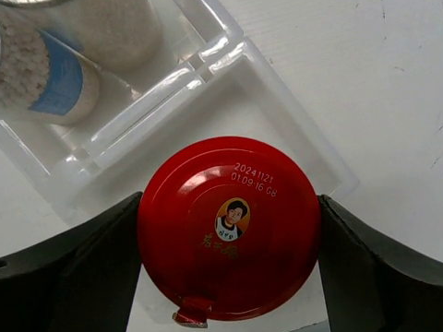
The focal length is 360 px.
(1) distance camera the red-lidded brown jar seen at column 227, row 231
Solution: It's roughly 12.2 cm from the lens.
(2) distance camera the spot at column 327, row 259
Solution: It's roughly 12.5 cm from the lens.
(3) distance camera the white divided tray seen at column 219, row 51
Solution: It's roughly 22.0 cm from the lens.
(4) distance camera the silver-lidded white shaker seen at column 104, row 14
Solution: It's roughly 18.0 cm from the lens.
(5) distance camera the spot at column 134, row 253
Solution: It's roughly 13.3 cm from the lens.
(6) distance camera the silver-lidded blue-labelled jar seen at column 44, row 78
Solution: It's roughly 20.1 cm from the lens.
(7) Hey, which is nearer the camera, the spot at column 338, row 251 or the spot at column 293, row 142?
Solution: The spot at column 338, row 251 is in front.
